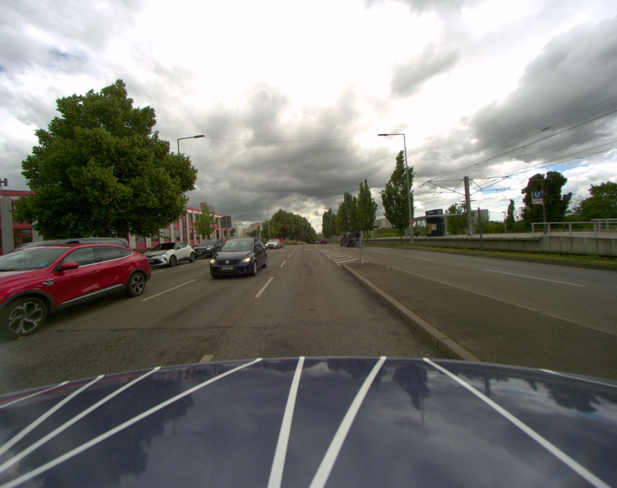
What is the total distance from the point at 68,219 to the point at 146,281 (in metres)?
9.75

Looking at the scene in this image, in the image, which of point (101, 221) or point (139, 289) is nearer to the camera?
point (139, 289)

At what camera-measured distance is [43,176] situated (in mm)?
14068

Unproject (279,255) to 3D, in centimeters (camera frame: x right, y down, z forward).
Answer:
(-256, 101, 2123)

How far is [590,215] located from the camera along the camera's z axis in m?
27.9

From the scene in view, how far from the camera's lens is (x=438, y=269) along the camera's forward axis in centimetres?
1070

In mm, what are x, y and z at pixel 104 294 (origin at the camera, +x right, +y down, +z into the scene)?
(-4870, 1195, 5676)

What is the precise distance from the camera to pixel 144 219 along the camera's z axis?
15.5 metres

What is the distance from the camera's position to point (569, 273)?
8.74 meters

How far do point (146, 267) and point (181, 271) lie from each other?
18.8ft

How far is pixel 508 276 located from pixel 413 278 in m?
3.48

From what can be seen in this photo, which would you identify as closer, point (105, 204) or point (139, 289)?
point (139, 289)

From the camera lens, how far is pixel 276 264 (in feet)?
46.2

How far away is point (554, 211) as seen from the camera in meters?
39.8

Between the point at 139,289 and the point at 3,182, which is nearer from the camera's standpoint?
the point at 139,289

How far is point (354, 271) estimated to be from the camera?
982 centimetres

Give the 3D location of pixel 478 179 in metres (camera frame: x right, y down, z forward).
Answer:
(18.14, -6.96, 26.01)

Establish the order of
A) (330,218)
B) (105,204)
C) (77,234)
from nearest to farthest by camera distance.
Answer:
(105,204)
(77,234)
(330,218)

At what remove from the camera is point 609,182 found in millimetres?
56603

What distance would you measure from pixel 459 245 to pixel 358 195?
2031cm

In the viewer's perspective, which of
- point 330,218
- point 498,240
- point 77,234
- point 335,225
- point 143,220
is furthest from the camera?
point 330,218

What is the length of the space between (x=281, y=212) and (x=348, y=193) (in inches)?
1306

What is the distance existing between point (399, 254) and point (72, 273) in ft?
55.8
